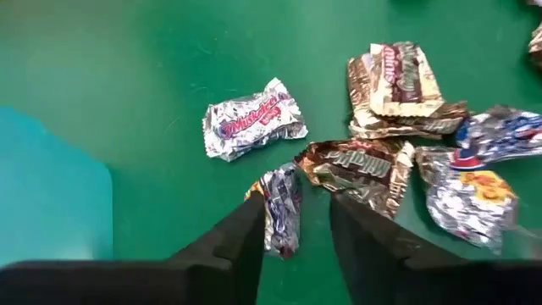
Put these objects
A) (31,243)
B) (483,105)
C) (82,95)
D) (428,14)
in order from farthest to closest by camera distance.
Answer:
(82,95)
(428,14)
(483,105)
(31,243)

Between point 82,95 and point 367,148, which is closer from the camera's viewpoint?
point 367,148

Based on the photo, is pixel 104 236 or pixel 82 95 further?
pixel 82 95

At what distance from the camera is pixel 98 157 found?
0.165m

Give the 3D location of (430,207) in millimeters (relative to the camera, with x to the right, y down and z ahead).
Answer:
(64, 21, 110)

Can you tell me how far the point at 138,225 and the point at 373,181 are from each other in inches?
4.80

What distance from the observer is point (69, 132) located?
0.176 m

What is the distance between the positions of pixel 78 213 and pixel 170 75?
0.093 metres

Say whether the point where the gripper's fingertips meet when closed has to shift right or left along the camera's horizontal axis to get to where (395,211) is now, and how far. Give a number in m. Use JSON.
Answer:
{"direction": "right", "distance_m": 0.043}

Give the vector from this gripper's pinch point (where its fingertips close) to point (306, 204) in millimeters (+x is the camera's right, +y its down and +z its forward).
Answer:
(6, 5, 22)

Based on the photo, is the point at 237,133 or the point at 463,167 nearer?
the point at 463,167

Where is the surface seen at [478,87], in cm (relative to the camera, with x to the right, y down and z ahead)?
(9.9, -3.3, 13.1)

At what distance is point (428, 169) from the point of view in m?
0.115

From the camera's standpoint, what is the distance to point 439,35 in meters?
0.144

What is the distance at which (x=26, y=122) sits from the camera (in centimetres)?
11.4

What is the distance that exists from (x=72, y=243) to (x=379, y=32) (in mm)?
187

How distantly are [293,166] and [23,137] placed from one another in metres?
0.113

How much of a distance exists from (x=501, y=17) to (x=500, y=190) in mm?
97

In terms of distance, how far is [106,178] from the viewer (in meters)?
0.154

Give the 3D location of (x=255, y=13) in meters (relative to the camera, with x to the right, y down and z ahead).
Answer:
(-0.012, -0.090, 0.174)

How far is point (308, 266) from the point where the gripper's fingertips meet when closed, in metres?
0.034

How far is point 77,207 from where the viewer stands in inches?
5.12

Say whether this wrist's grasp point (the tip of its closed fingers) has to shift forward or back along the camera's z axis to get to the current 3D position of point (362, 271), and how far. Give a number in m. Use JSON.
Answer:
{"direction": "back", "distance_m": 0.034}

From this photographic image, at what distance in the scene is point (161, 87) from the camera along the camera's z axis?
0.172 meters

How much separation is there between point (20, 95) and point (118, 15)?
0.297ft

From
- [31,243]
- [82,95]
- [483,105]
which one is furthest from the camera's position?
[82,95]

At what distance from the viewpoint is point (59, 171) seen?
0.408ft
